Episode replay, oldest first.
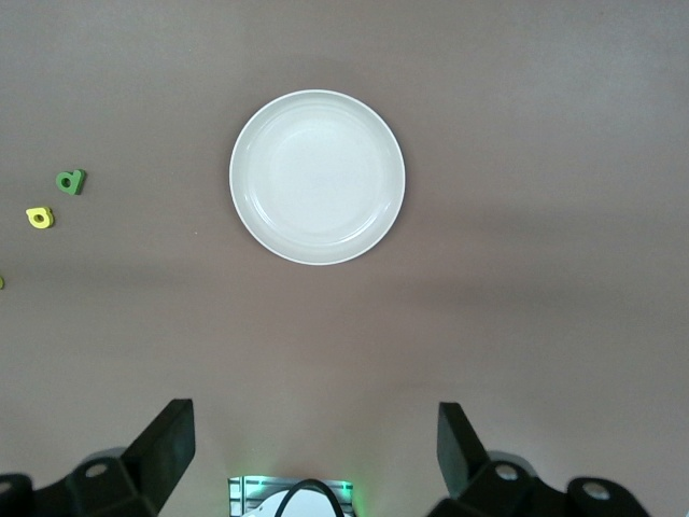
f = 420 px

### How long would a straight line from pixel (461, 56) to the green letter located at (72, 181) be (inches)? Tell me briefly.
That's roughly 18.3 inches.

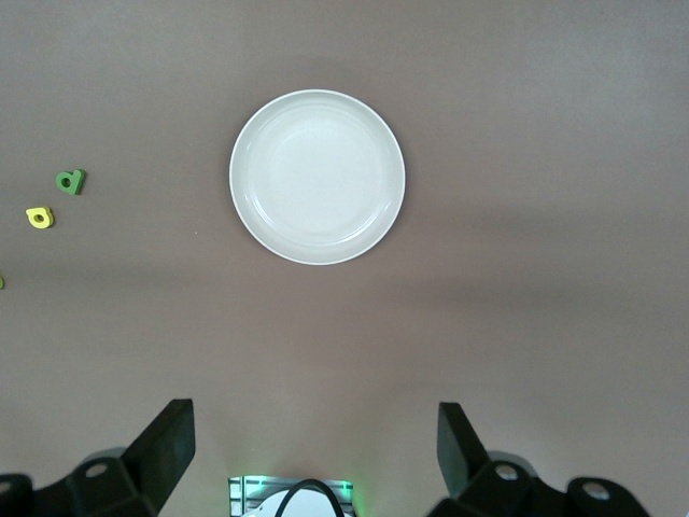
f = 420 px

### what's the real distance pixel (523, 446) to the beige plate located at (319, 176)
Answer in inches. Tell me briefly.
approx 20.0 inches

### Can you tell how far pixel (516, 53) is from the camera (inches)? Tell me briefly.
17.5 inches, roughly.

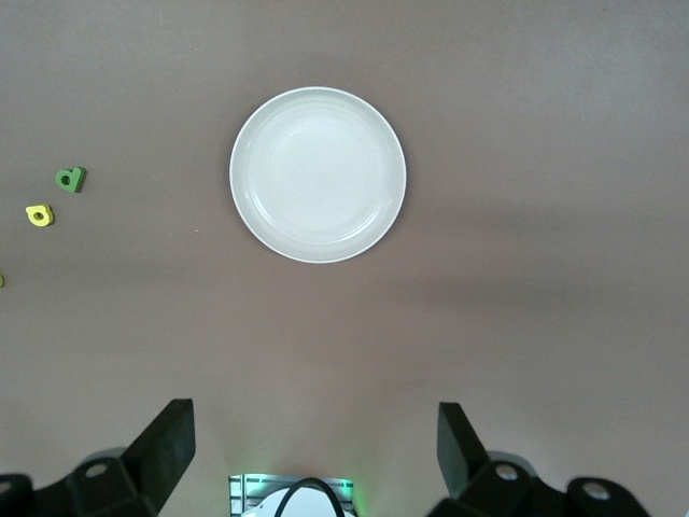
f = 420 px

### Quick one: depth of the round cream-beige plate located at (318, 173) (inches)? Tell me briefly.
Estimated at 19.0 inches.

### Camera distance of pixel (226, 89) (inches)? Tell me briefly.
17.9 inches from the camera.

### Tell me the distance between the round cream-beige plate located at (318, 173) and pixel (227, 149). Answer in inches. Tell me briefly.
Close to 4.2 inches.

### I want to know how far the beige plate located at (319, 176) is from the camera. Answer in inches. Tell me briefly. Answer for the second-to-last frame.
I'd say 19.1 inches.

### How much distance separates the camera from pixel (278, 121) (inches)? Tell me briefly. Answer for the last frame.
Roughly 18.1 inches.

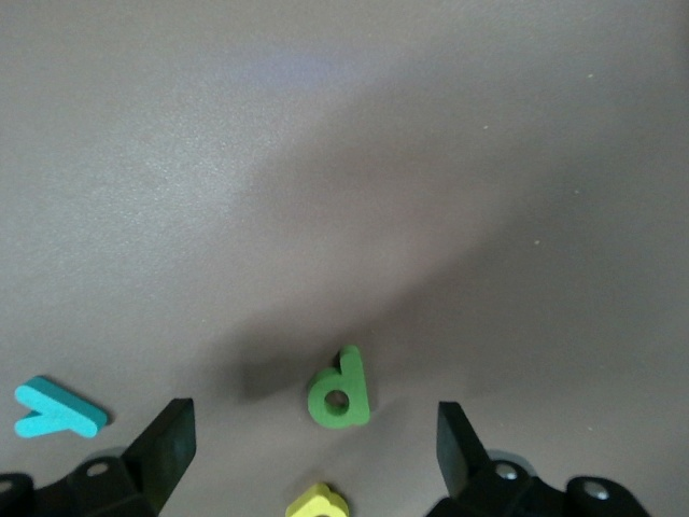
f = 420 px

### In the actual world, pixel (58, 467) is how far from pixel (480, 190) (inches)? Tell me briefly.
Best guess: 8.4 inches.

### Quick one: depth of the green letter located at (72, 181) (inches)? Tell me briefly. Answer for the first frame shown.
Close to 19.0 inches.

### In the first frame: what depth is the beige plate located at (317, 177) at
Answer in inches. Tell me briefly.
Its depth is about 19.1 inches.

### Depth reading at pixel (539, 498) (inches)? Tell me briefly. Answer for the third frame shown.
It's roughly 3.9 inches from the lens.

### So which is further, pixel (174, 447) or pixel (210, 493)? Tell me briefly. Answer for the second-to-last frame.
Pixel (210, 493) sits farther back.

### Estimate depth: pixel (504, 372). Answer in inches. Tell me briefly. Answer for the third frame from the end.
Approximately 22.9 inches.

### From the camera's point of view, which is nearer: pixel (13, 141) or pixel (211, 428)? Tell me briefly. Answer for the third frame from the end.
That would be pixel (13, 141).

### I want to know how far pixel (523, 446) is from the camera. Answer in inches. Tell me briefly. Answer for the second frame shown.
The camera is 24.8 inches from pixel (523, 446).

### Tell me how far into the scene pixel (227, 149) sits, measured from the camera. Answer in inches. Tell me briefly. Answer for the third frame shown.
Looks like 18.8 inches.

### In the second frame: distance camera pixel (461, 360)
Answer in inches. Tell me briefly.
That's 22.7 inches.

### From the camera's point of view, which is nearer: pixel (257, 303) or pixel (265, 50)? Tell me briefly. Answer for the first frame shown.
Pixel (265, 50) is closest.

